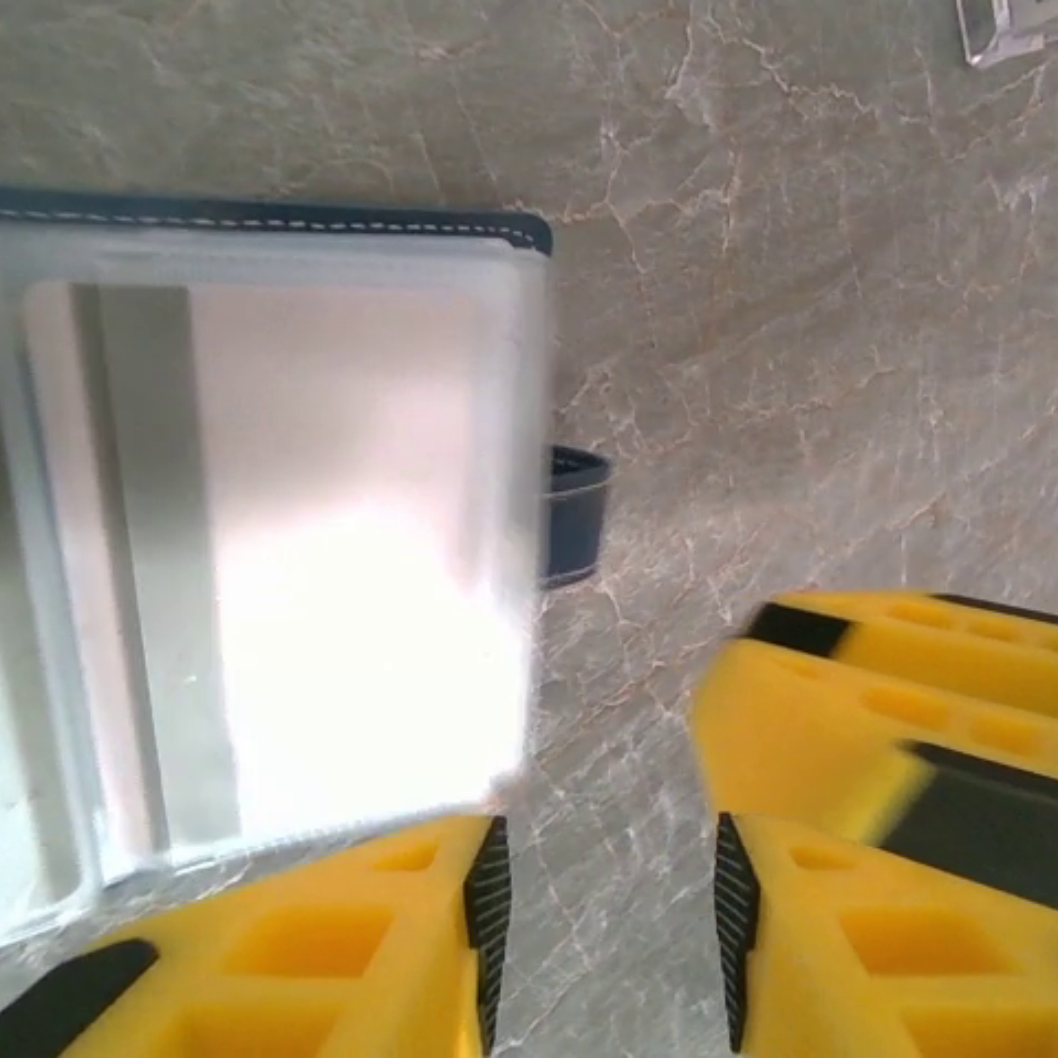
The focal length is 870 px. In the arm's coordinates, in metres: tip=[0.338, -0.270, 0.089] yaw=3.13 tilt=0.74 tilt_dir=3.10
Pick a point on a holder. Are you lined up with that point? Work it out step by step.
Holder: at (236, 552)
Spot straight below the gripper: (336, 619)
Error right in the picture ≈ -0.012 m
Error up in the picture ≈ 0.017 m
Picture right, in the arm's axes = (cos(yaw), sin(yaw)) = (cos(3.13), sin(3.13)) = (-1.000, 0.012)
Picture up, in the arm's axes = (-sin(yaw), cos(yaw)) = (-0.012, -1.000)
Move = error right × picture right + error up × picture up = -0.012 × (-1.000, 0.012) + 0.017 × (-0.012, -1.000) = (0.012, -0.017) m
Goal = tip + move = (0.338, -0.270) + (0.012, -0.017) = (0.350, -0.287) m
Distance to move = √(0.012² + (-0.017)²) = 0.021 m
Lined up (within 0.02 m)? 0.021 ≥ 0.02, so no
